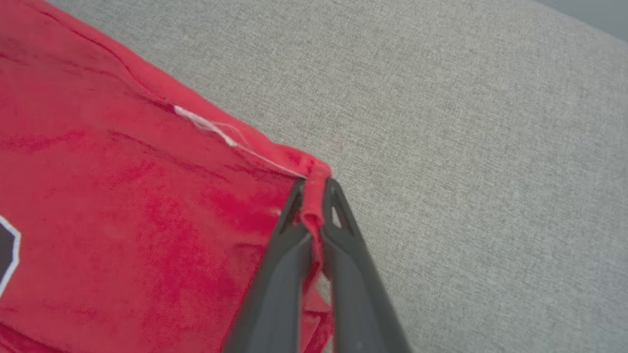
1. how far away is the garment near [88, 195] from point [214, 69]
Measure in centimeters. Leave out the unit.
9.8
2. Report the point-to-point distance between point [464, 2] and point [71, 76]. Measure in centimeters. Leave out the unit.
26.9
3. Can you measure point [461, 145] to point [348, 142] (centimeters)? Leave out the unit.
6.8
